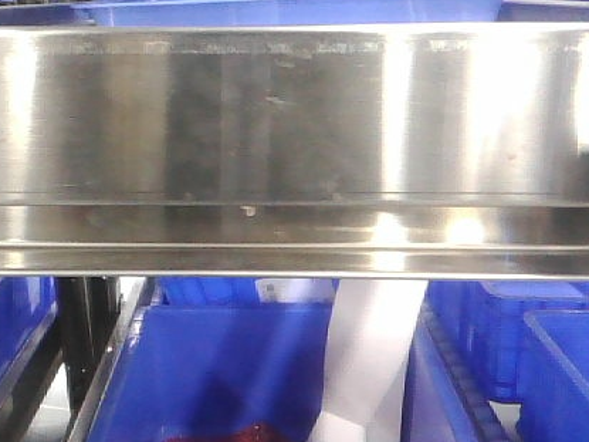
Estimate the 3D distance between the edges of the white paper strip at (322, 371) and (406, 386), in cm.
10.7
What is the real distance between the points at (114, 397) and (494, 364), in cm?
55.4
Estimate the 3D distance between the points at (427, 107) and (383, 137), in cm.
1.9
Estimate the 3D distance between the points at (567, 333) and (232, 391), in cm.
43.8
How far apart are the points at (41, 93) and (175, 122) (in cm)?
5.2
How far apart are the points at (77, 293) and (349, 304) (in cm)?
56.9
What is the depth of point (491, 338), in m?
0.976
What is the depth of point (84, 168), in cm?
27.3
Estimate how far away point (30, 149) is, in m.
0.271
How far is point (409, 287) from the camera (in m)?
0.831
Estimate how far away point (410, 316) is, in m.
0.820
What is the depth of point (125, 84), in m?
0.264
